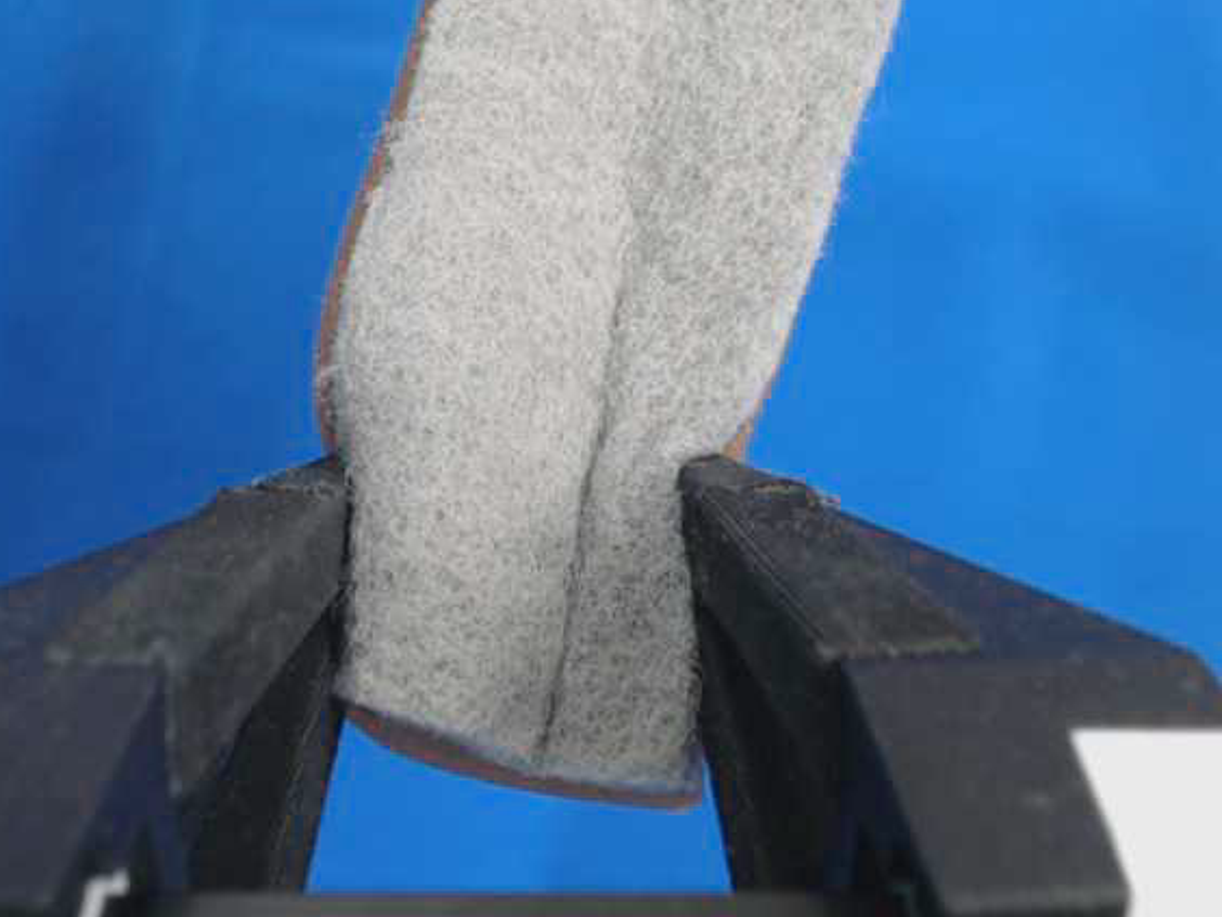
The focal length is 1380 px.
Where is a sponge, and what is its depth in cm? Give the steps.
Location: (579, 254)
Endpoints: (338, 277), (767, 385)
Size in the image = √((767 - 338)² + (385 - 277)²) = 442 px
True size ≈ 4.9 cm
Depth = focal length × true size / size in the image = 1380 × 4.9 / 442 = 15.3 cm
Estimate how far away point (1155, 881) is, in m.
0.072
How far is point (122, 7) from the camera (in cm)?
30.7
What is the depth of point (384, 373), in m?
0.145
